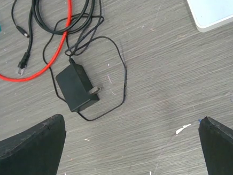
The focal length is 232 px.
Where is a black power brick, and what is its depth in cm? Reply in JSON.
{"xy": [77, 87], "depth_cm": 38.3}
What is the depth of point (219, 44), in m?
0.350
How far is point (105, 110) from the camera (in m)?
0.400
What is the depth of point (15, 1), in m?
0.470
